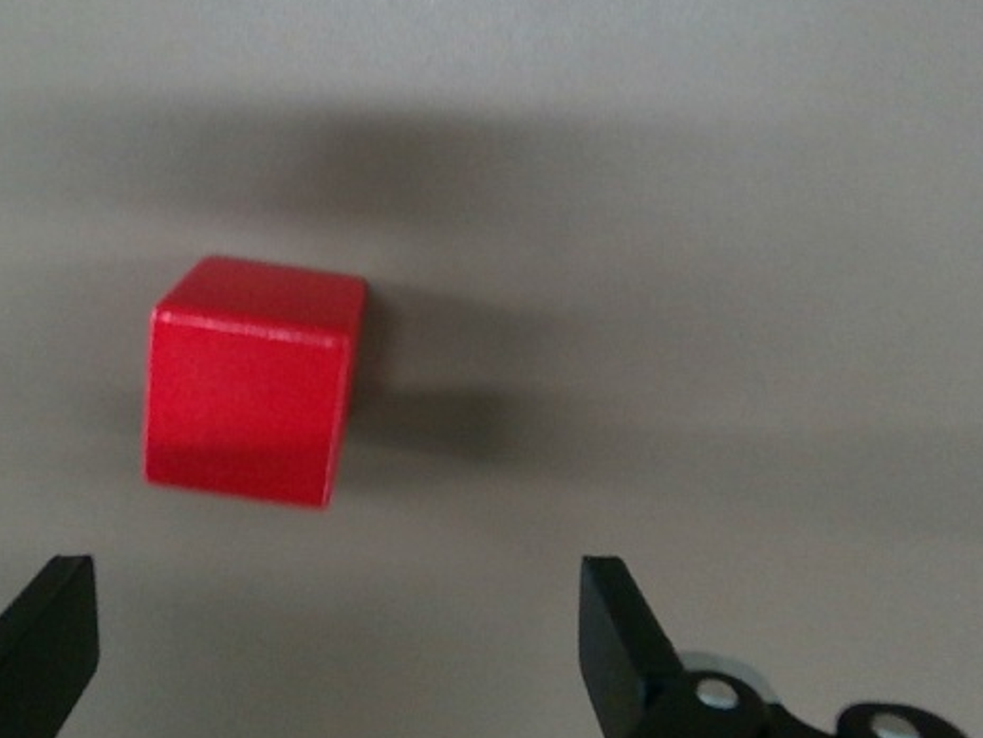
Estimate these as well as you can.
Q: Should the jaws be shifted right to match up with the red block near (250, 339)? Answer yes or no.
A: No
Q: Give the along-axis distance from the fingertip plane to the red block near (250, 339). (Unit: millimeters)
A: ~40 mm
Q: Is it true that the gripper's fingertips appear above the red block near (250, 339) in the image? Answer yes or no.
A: No
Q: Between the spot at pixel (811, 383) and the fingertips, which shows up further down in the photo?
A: The fingertips
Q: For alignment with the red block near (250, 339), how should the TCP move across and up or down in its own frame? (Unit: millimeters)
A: Left: 24 mm and up: 41 mm
